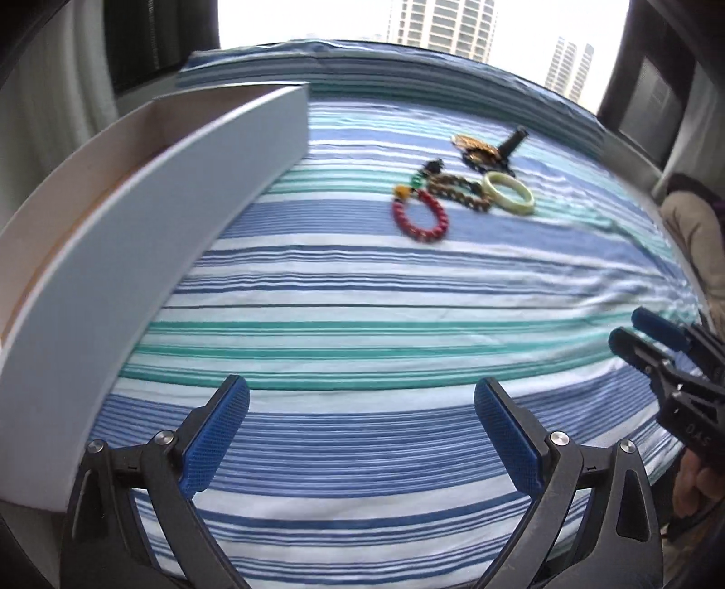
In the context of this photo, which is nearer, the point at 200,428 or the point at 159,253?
the point at 200,428

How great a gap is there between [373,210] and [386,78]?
45.2 centimetres

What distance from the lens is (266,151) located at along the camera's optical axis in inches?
9.49

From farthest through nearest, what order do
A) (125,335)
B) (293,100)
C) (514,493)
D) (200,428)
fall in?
(293,100), (125,335), (514,493), (200,428)

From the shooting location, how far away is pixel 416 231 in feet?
0.792

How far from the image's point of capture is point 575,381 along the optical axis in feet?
0.559

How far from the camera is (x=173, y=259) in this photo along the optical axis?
181mm

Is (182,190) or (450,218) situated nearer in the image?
(182,190)

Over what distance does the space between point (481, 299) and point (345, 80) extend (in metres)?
0.556

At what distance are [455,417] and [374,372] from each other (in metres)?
0.059

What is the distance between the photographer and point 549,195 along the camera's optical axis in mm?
331

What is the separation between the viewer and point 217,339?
0.174 metres

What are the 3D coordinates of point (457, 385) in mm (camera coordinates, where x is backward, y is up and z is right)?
(-169, -56, 64)

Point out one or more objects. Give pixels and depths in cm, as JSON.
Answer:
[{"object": "box", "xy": [148, 217], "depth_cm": 14.2}]

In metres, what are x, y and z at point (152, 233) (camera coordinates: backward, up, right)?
(-0.150, 0.046, -0.144)

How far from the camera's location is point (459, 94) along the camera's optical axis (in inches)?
19.42

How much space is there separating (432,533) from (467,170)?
15.47 inches

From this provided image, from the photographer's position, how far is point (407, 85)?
0.485m
